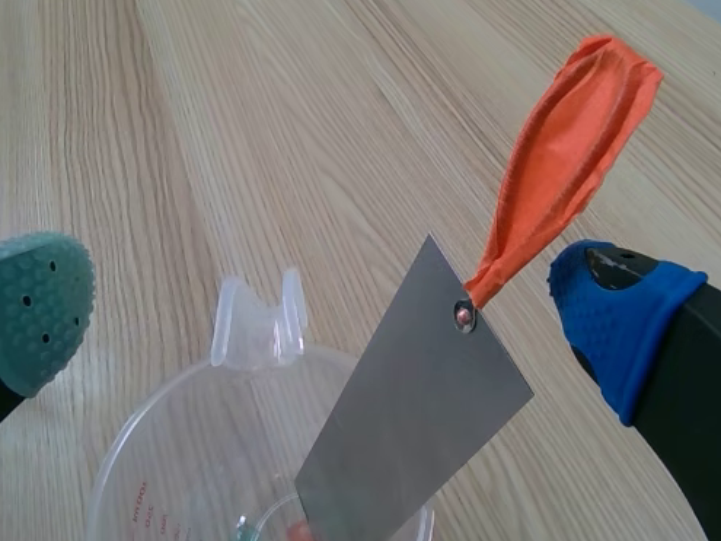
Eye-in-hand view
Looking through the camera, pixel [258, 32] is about 454 mm away.
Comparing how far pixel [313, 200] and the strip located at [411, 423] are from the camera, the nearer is the strip located at [411, 423].
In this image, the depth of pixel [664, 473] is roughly 232 mm.
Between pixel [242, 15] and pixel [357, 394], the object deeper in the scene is pixel [242, 15].
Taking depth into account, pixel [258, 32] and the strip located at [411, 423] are 396 mm apart.
